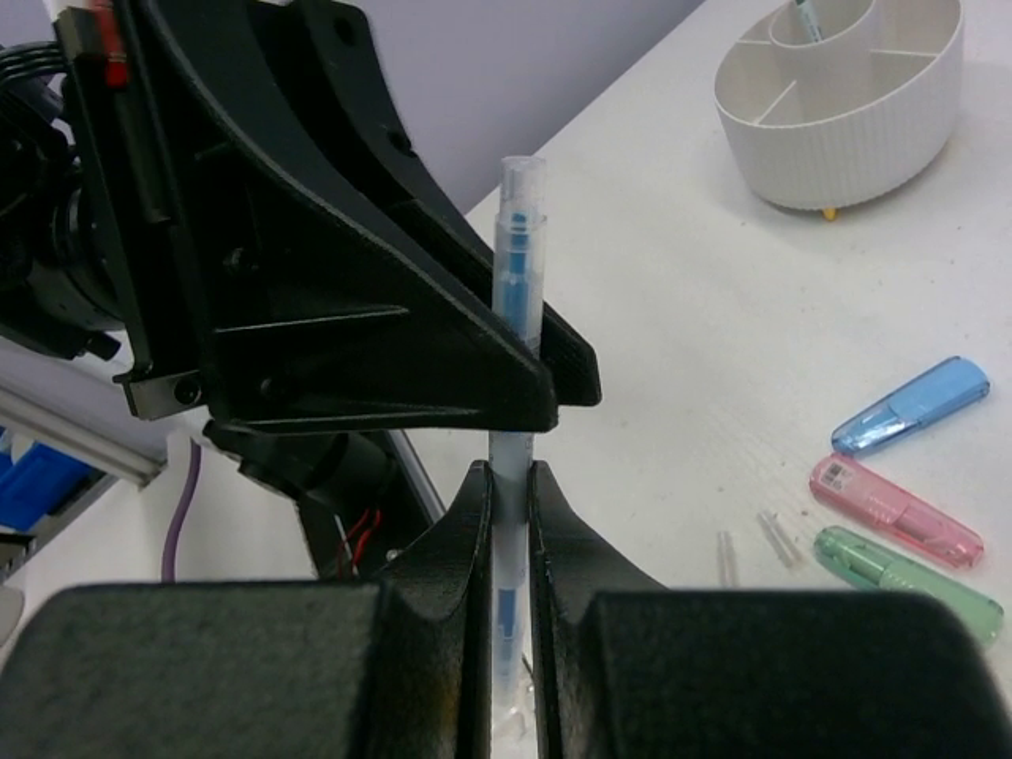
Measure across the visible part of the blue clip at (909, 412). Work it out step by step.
Actual size ≈ 2.4 cm
Endpoints: (898, 389), (918, 429)
Size in the image = √((918 - 898)² + (429 - 389)²) = 45 px
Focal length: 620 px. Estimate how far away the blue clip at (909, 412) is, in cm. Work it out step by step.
Depth = focal length · actual size / size in the image = 620 · 2.4 / 45 = 33.1 cm
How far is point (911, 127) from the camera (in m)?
0.376
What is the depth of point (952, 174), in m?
0.417
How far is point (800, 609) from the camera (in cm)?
3.3
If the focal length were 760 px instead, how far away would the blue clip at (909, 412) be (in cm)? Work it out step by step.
Depth = focal length · actual size / size in the image = 760 · 2.4 / 45 = 40.5 cm
